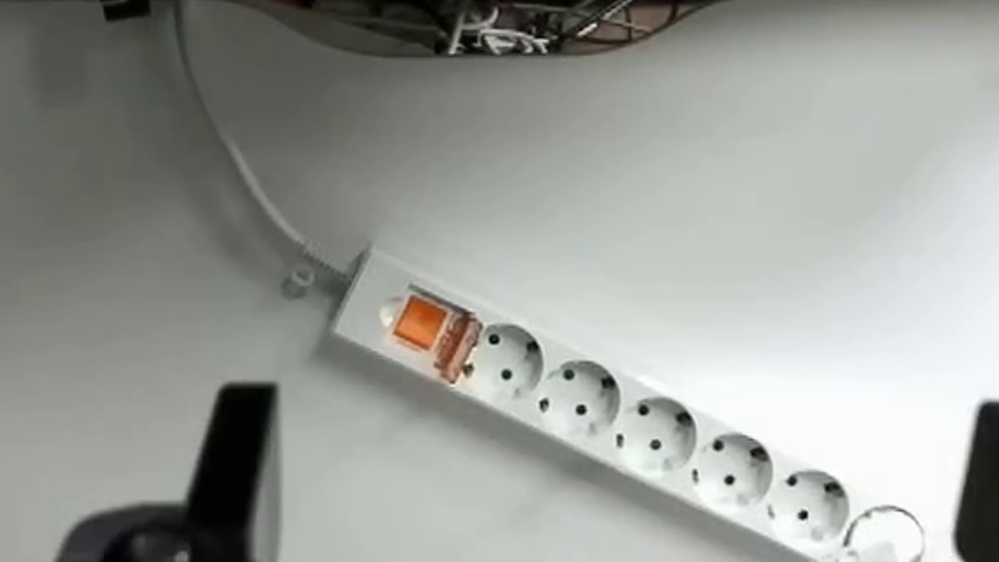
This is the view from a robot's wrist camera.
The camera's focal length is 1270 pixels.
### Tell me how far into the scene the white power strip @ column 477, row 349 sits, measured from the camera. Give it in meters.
0.639

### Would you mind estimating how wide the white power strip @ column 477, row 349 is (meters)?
0.047

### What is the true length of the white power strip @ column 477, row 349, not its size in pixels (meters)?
0.285

